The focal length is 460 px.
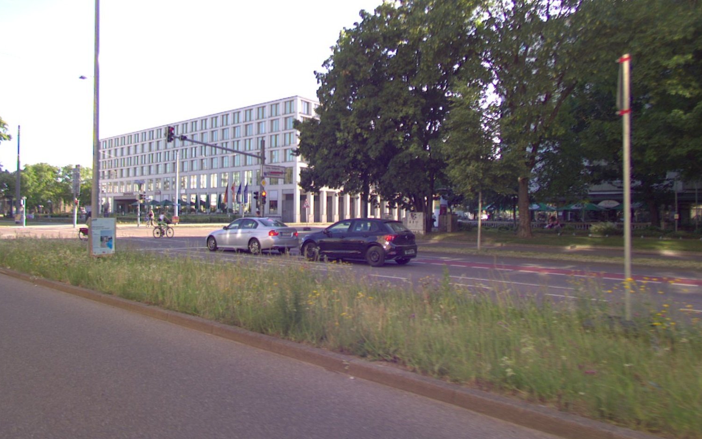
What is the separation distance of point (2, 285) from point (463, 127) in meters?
17.7

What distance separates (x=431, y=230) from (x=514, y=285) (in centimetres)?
2139

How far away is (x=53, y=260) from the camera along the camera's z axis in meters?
9.76

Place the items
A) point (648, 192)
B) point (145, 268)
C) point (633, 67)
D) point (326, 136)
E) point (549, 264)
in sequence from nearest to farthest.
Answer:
point (633, 67), point (145, 268), point (549, 264), point (326, 136), point (648, 192)

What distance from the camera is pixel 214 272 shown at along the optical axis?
28.0 feet

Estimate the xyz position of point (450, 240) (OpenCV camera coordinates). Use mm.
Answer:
(5594, 1125, 26988)

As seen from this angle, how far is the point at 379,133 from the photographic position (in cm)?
2592

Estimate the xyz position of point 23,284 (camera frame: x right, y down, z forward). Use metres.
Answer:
(-6.46, 1.26, 8.69)

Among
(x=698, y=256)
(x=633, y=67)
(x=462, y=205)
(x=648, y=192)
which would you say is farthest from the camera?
(x=462, y=205)

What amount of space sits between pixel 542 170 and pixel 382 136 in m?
10.9

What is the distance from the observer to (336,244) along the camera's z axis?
48.1 feet

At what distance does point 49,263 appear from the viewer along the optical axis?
9647 millimetres

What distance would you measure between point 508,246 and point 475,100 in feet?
25.4

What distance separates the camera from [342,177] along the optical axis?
1112 inches

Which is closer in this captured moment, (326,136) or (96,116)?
(96,116)

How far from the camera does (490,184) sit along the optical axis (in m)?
20.8

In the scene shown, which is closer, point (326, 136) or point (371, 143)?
point (371, 143)

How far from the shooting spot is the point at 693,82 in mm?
18013

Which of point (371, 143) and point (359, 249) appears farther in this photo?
point (371, 143)

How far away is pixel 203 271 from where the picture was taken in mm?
8866

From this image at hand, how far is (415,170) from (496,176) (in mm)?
6563

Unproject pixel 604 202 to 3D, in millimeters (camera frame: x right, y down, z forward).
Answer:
(27876, -1945, 53872)

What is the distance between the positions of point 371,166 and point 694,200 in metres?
38.9
